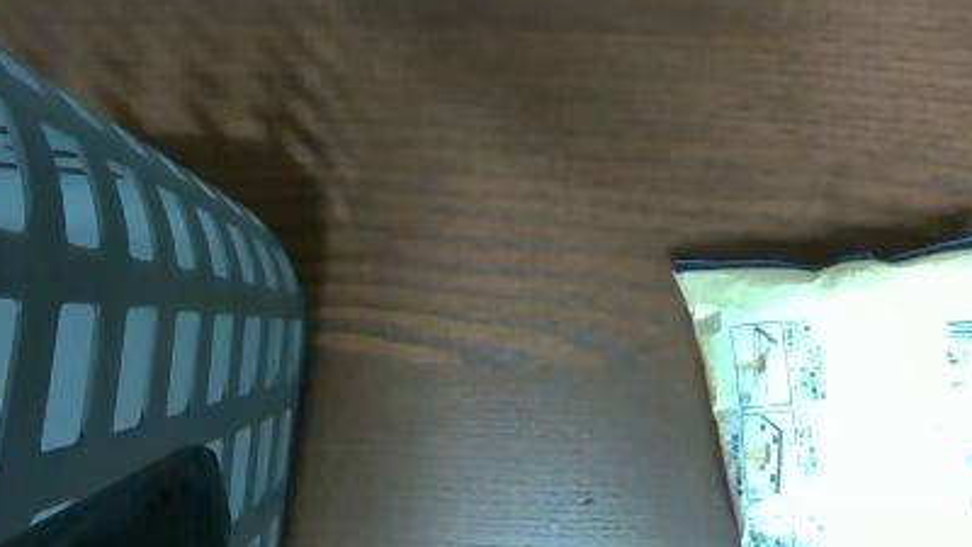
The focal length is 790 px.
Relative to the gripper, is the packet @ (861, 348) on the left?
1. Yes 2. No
2
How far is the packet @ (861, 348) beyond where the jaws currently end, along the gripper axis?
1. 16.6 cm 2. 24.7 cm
1
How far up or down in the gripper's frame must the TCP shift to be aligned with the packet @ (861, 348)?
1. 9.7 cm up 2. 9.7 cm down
2
